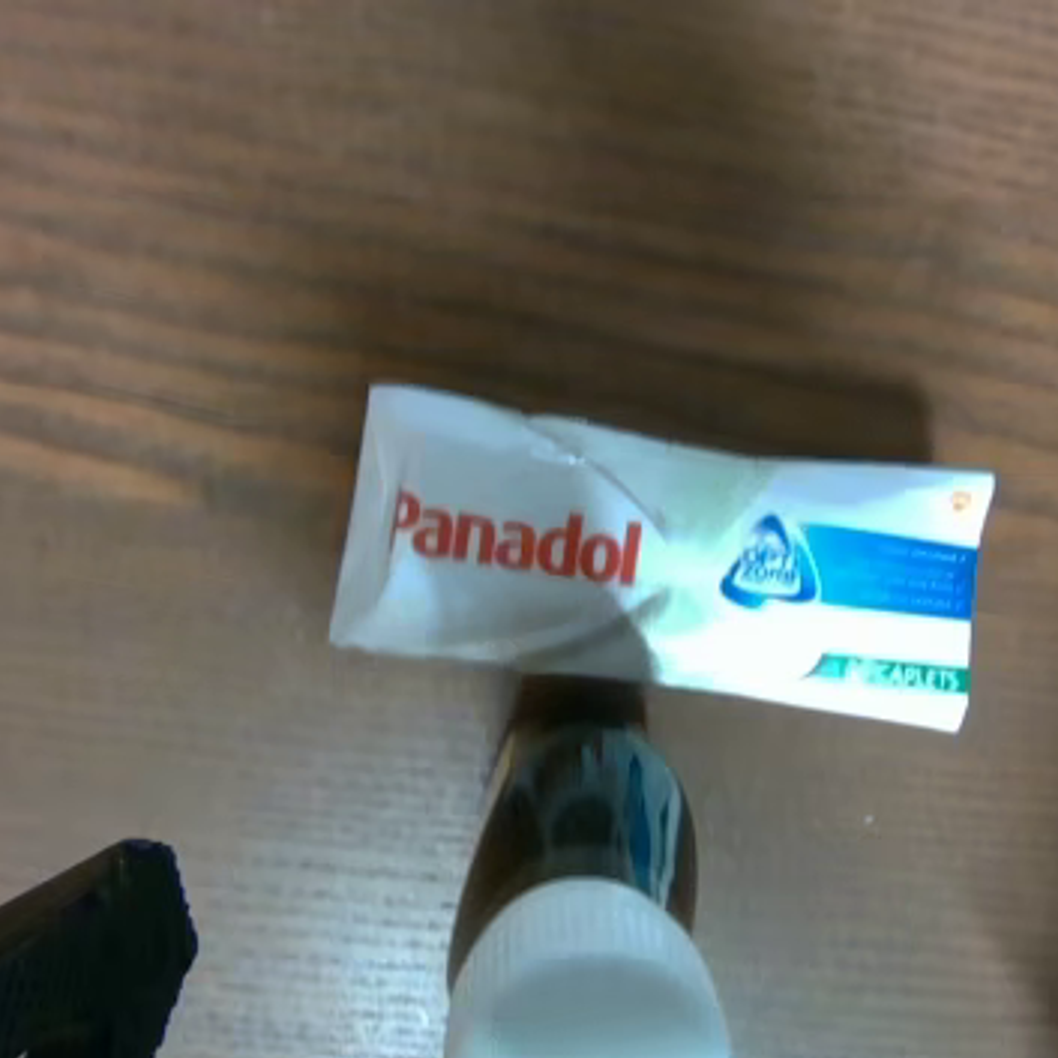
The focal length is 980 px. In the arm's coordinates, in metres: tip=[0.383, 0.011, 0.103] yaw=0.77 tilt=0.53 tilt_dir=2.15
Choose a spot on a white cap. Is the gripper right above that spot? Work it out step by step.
White cap: at (579, 993)
Going straight down, the gripper lands at: (604, 865)
Gap right in the image ≈ -0.003 m
Gap up in the image ≈ -0.011 m
Image right, in the arm's axes = (cos(yaw), sin(yaw)) = (cos(0.77), sin(0.77)) = (0.718, 0.696)
Image up, in the arm's axes = (-sin(yaw), cos(yaw)) = (-0.696, 0.718)
Move = gap right · image right + gap up · image up = -0.003 · (0.718, 0.696) + (-0.011) · (-0.696, 0.718) = (0.006, -0.010) m
Target = tip + move = (0.383, 0.011) + (0.006, -0.010) = (0.389, 0.001) m
Length of the move = √(0.006² + (-0.010)²) = 0.012 m
Lined up (within 0.02 m)? 0.012 < 0.02, so yes
